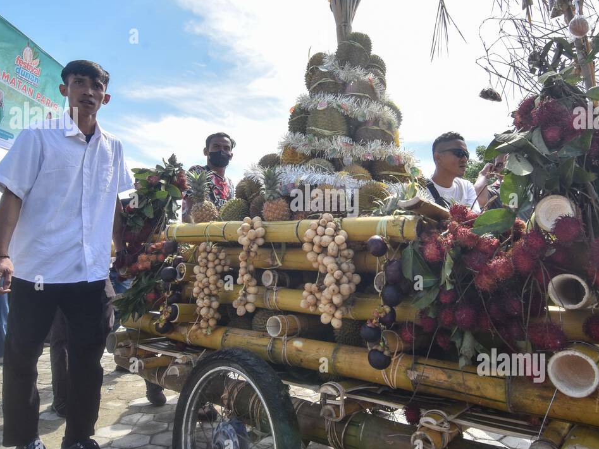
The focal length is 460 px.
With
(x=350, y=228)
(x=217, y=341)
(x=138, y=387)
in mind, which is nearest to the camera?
(x=350, y=228)

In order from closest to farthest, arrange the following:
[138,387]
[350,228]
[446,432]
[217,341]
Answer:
[446,432], [350,228], [217,341], [138,387]

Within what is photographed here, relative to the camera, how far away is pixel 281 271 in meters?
2.90

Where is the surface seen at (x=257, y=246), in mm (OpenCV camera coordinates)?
(-239, 129, 2664)

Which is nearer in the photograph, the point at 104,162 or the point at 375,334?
the point at 375,334

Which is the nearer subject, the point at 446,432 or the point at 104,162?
the point at 446,432

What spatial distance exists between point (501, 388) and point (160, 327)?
89.1 inches

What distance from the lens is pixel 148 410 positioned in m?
4.21

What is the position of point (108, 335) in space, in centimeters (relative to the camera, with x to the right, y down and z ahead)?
(-135, 79, 335)

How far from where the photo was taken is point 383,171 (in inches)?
140

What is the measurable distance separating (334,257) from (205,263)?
1066mm

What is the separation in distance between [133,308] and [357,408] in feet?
6.36

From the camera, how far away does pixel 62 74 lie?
10.2 ft

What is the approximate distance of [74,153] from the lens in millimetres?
2981

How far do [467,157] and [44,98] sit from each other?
5.71m

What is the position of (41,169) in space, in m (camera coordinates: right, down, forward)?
(-1.56, -0.33, 2.90)

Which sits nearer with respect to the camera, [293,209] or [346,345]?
[346,345]

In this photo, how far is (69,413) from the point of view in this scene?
2964mm

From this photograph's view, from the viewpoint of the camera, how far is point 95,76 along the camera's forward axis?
119 inches

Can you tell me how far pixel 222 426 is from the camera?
8.04 ft

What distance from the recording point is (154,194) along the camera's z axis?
3762 millimetres

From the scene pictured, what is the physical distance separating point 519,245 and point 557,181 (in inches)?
11.0

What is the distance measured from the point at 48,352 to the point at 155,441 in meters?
4.19
